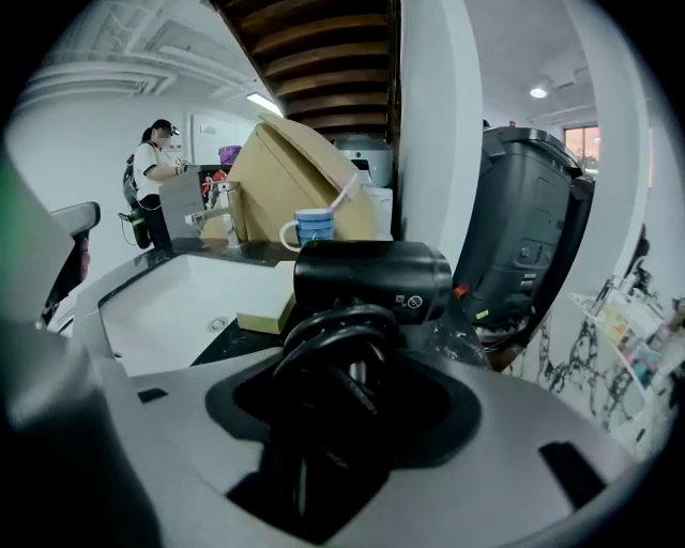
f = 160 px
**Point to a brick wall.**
Can't see any brick wall.

**From the camera's point of view, is point (402,214) or point (379,145) farther away?**
Point (402,214).

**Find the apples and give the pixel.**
Apples not found.

**Estimate, in the real 3D scene, the distance from point (229,230) to the hair dryer located at (368,282). Roughly is fine.**
Approx. 409 mm.

